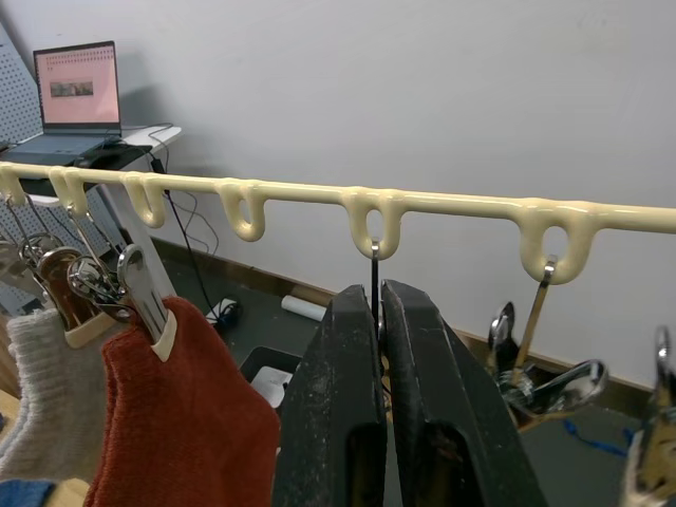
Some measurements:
From where the picture was taken, the surface at (569, 47) is about 649 millimeters away.
Looking through the camera, the surface at (126, 434) is about 149 millimeters away.
Looking through the camera, the surface at (630, 49) is about 617 millimeters away.
